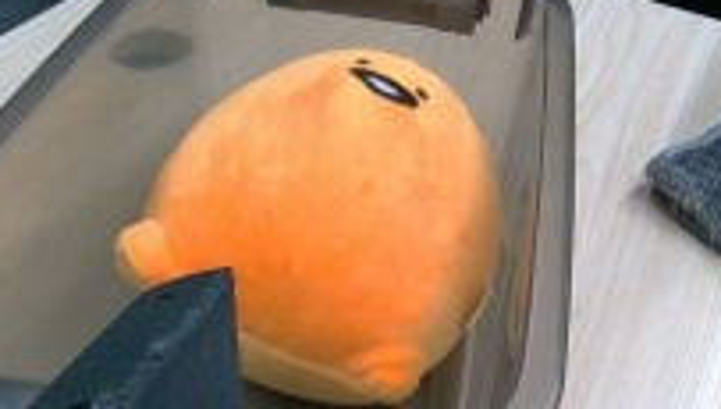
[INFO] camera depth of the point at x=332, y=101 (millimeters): 271
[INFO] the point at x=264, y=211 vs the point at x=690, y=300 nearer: point at x=264, y=211
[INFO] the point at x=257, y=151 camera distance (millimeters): 264
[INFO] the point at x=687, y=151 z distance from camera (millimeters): 388
